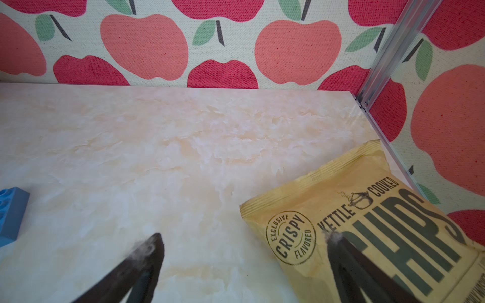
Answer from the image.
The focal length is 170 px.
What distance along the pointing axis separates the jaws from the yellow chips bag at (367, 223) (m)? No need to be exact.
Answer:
0.05 m.
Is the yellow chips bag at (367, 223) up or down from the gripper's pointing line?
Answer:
Down.
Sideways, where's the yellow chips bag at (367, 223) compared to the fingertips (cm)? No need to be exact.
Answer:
12 cm right.
